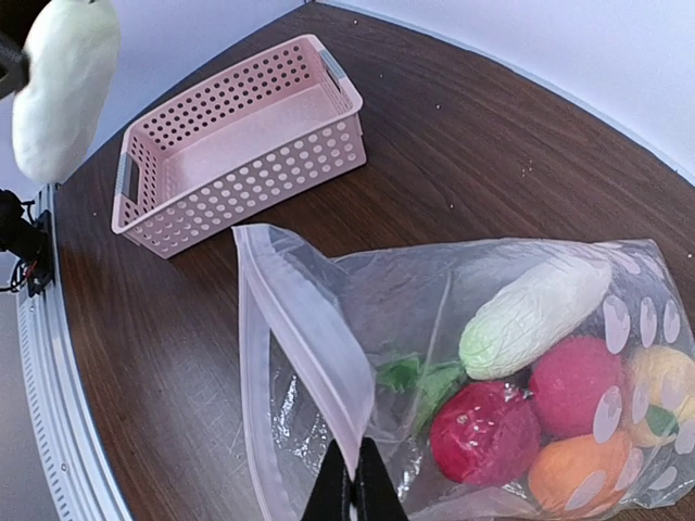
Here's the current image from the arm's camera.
Find the depth of pixel column 495, row 197. [cm]
Answer:
34.6
Find the depth of pixel column 602, row 377. [cm]
Answer:
20.2
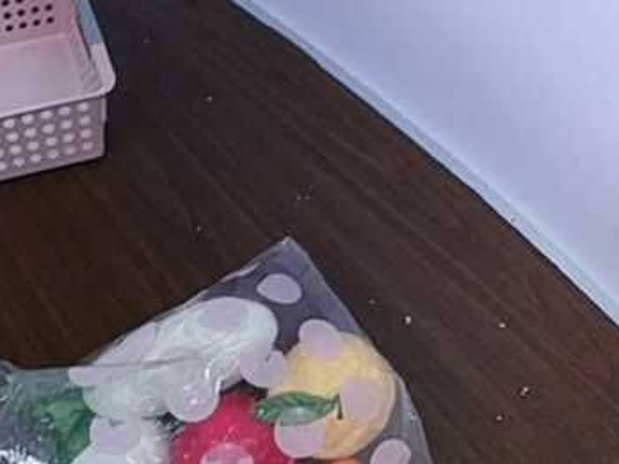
Find the depth of pixel column 376, row 27. [cm]
Answer:
59.7
Find the depth of pixel column 13, row 374. [cm]
Answer:
31.5
